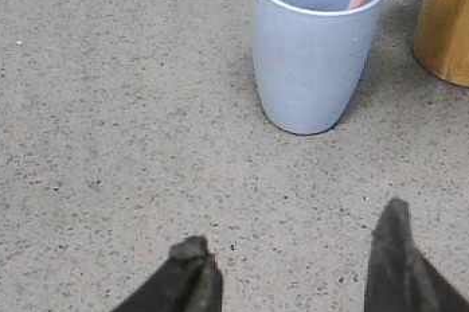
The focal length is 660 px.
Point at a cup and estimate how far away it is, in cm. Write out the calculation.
Pixel: (311, 43)
Edges: (253, 37), (374, 32)
Size in pixels = sqrt((374 - 253)**2 + (37 - 32)**2) = 121 px
Real size ~ 7.0 cm
Depth = focal length * real size / size in pixels = 660 * 7.0 / 121 = 38.2 cm
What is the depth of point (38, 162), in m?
0.394
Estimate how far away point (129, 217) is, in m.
0.372
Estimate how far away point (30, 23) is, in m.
0.483
